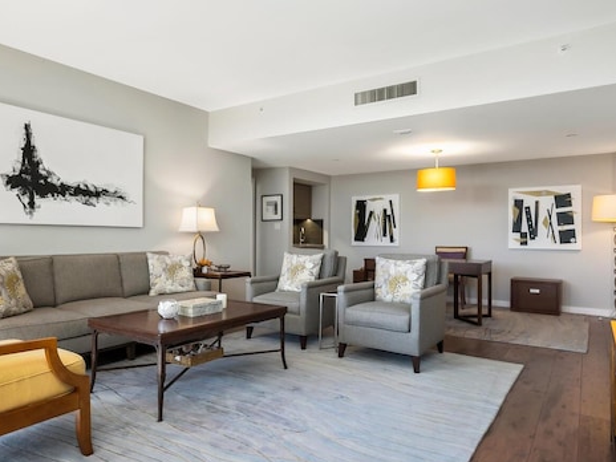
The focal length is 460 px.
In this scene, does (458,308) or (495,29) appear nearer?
(495,29)

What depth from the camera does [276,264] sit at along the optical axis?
7.55m

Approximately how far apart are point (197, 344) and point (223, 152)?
330cm

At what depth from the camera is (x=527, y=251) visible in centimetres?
701

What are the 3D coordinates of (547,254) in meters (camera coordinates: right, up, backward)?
(3.42, -0.33, -6.87)

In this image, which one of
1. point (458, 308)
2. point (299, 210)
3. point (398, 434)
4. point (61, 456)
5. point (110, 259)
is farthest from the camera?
point (299, 210)

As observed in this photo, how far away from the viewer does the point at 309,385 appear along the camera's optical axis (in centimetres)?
326

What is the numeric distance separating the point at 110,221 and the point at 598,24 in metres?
4.46

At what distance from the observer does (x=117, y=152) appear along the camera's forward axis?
4.61 metres

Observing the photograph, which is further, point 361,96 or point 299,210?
point 299,210

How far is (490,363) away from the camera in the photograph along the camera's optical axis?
3.98 metres

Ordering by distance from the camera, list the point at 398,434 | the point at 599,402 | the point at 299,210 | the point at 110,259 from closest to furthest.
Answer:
the point at 398,434
the point at 599,402
the point at 110,259
the point at 299,210

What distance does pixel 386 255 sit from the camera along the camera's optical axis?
464cm

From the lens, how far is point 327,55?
3990 mm

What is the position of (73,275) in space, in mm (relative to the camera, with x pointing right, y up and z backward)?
(-2095, -396, -3951)

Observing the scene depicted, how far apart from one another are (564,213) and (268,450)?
6006mm

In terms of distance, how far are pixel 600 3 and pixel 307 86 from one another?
2.52m

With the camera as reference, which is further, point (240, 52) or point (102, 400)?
point (240, 52)

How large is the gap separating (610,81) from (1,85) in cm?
474

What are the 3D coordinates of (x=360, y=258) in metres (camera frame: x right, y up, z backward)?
(0.93, -0.49, -8.43)

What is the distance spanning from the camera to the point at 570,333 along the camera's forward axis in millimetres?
5203

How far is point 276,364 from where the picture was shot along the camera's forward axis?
374 cm

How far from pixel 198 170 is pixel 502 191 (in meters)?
4.59
